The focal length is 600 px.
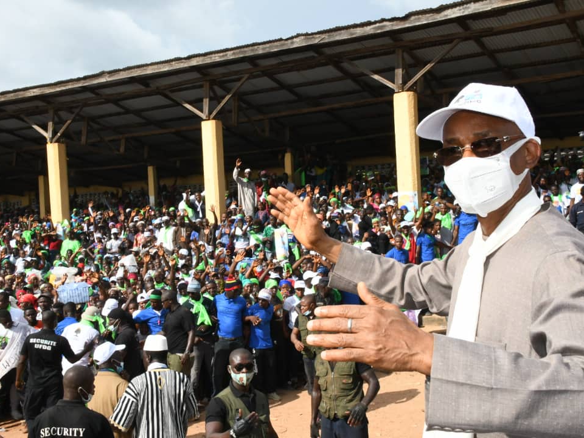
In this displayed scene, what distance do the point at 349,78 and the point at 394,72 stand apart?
119 centimetres

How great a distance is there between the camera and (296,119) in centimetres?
1950

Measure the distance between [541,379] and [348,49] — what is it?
13.2 m

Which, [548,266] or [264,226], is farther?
[264,226]

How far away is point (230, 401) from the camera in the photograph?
4502 millimetres

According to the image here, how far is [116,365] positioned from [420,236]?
638cm

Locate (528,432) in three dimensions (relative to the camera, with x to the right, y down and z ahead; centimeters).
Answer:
(44, 40, 110)

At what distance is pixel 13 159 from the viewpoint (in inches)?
920

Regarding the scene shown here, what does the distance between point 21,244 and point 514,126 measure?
16076mm

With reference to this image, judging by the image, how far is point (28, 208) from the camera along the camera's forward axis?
2550 centimetres

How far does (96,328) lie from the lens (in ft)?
26.0

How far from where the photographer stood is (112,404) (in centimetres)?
506

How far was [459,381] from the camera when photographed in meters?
1.14

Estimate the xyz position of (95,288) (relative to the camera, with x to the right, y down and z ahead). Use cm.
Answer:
(-352, 124, 1071)

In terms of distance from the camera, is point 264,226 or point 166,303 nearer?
point 166,303

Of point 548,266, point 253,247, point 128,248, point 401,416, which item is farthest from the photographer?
point 128,248

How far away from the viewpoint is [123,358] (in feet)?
20.7

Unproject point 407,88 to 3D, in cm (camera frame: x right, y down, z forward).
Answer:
(250, -283, 1292)

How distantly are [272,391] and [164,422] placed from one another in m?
4.31

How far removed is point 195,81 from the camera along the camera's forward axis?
49.6ft

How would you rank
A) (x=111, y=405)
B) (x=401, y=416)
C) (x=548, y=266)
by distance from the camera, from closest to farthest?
(x=548, y=266), (x=111, y=405), (x=401, y=416)

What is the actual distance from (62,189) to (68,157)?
7488 millimetres
